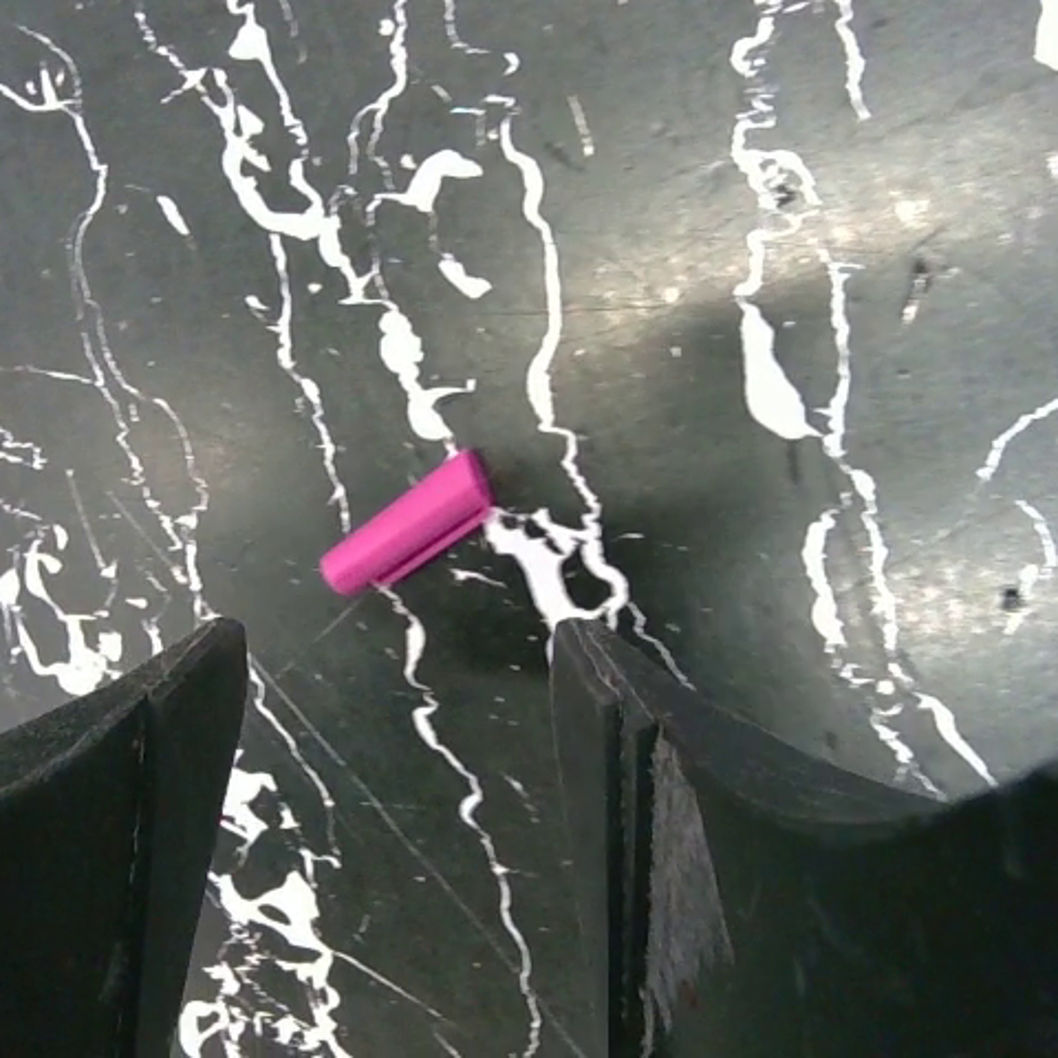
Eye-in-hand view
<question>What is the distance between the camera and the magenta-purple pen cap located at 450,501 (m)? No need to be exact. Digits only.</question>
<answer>0.18</answer>
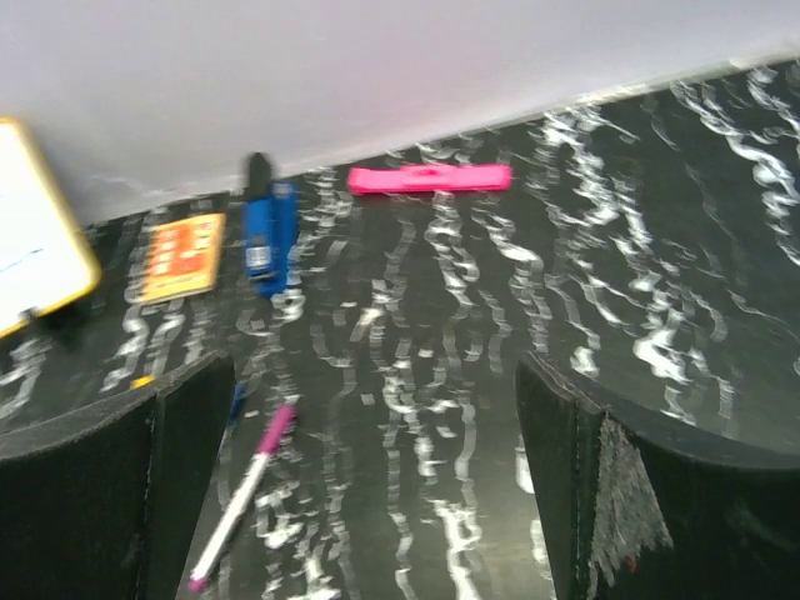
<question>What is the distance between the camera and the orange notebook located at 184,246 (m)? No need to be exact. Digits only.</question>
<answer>0.53</answer>
